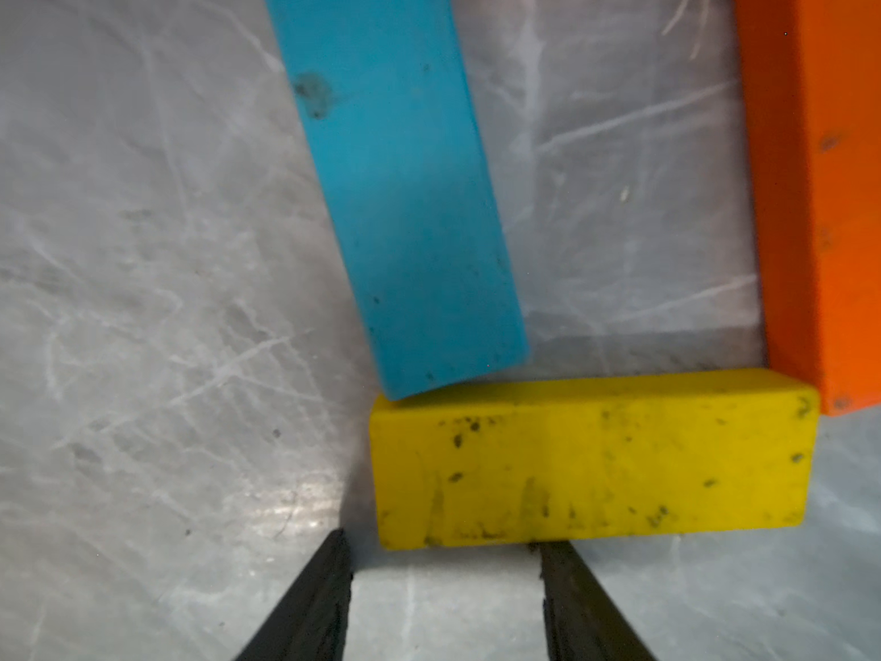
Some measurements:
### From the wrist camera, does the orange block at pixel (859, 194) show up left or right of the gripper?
Pretty sure it's right.

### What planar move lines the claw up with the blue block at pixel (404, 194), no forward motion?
The move is 0.9 centimeters to the left and 7.8 centimeters up.

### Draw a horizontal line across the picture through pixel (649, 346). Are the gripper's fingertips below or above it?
The gripper's fingertips appear below pixel (649, 346) in the picture.

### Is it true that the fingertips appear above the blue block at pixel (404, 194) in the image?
No.

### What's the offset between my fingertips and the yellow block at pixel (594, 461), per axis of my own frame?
Move the gripper 2.9 centimeters to the right, 3.1 centimeters up and 0.3 centimeters back.

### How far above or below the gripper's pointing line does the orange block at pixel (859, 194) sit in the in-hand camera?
Moving 7.8 centimeters up aligns it.

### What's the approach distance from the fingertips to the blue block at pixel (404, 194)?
0.8 centimeters ahead.

